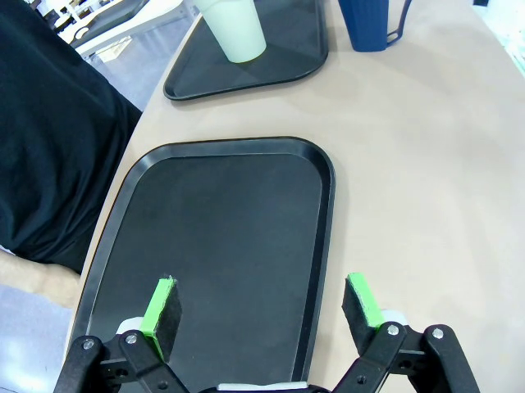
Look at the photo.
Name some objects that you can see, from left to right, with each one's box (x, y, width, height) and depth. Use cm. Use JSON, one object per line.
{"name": "black tray", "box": [70, 0, 79, 48], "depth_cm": 87.4}
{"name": "black tray", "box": [72, 138, 263, 253], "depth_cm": 29.2}
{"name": "black tray", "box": [164, 0, 164, 100], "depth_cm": 43.8}
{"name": "light green cup", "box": [194, 0, 73, 63], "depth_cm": 36.8}
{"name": "blue mug", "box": [339, 0, 73, 52], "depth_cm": 32.2}

